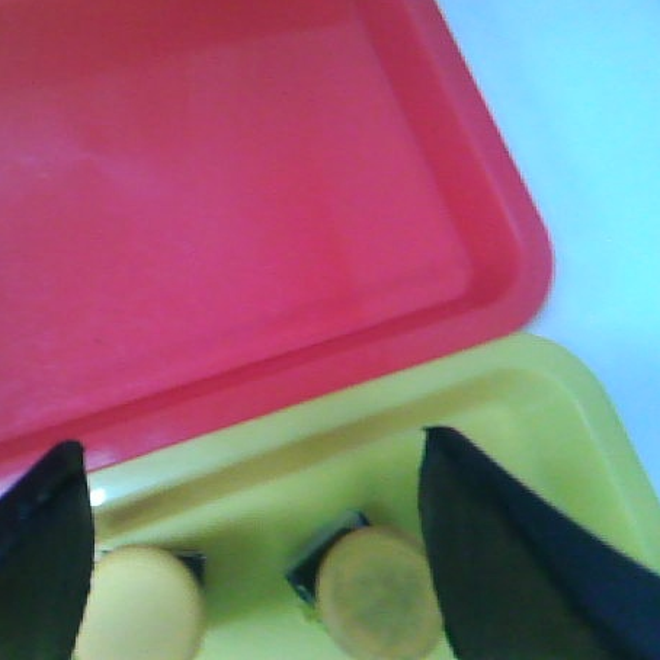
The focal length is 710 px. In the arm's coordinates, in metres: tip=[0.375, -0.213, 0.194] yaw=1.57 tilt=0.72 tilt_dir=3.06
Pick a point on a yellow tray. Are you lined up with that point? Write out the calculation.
Yellow tray: pixel (242, 493)
Going straight down, the gripper lands at: (233, 532)
Gap right in the image ~ 0.004 m
Gap up in the image ~ 0.014 m
Image right, in the arm's axes = (cos(yaw), sin(yaw)) = (cos(1.57), sin(1.57)) = (0.001, 1.000)
Image up, in the arm's axes = (-sin(yaw), cos(yaw)) = (-1.000, 0.001)
Move = gap right * image right + gap up * image up = 0.004 * (0.001, 1.000) + 0.014 * (-1.000, 0.001) = (-0.014, 0.004) m
Goal = tip + move = (0.375, -0.213) + (-0.014, 0.004) = (0.361, -0.209) m
Length of the move = sqrt((-0.014)**2 + 0.004**2) = 0.015 m
Lined up (within 0.02 m)? 0.015 < 0.02, so yes
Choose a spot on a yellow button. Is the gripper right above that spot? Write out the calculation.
Yellow button: pixel (377, 602)
Going straight down, the gripper lands at: (233, 532)
Gap right in the image ~ 0.039 m
Gap up in the image ~ -0.022 m
Image right, in the arm's axes = (cos(yaw), sin(yaw)) = (cos(1.57), sin(1.57)) = (0.001, 1.000)
Image up, in the arm's axes = (-sin(yaw), cos(yaw)) = (-1.000, 0.001)
Move = gap right * image right + gap up * image up = 0.039 * (0.001, 1.000) + (-0.022) * (-1.000, 0.001) = (0.022, 0.039) m
Goal = tip + move = (0.375, -0.213) + (0.022, 0.039) = (0.397, -0.174) m
Length of the move = sqrt(0.022**2 + 0.039**2) = 0.045 m
Lined up (within 0.02 m)? 0.045 >= 0.02, so no
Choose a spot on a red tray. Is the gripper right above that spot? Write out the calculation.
Red tray: pixel (134, 208)
Going straight down, the gripper lands at: (233, 532)
Gap right in the image ~ -0.043 m
Gap up in the image ~ 0.135 m
Image right, in the arm's axes = (cos(yaw), sin(yaw)) = (cos(1.57), sin(1.57)) = (0.001, 1.000)
Image up, in the arm's axes = (-sin(yaw), cos(yaw)) = (-1.000, 0.001)
Move = gap right * image right + gap up * image up = -0.043 * (0.001, 1.000) + 0.135 * (-1.000, 0.001) = (-0.135, -0.043) m
Goal = tip + move = (0.375, -0.213) + (-0.135, -0.043) = (0.240, -0.256) m
Length of the move = sqrt((-0.135)**2 + (-0.043)**2) = 0.142 m
Lined up (within 0.02 m)? 0.142 >= 0.02, so no
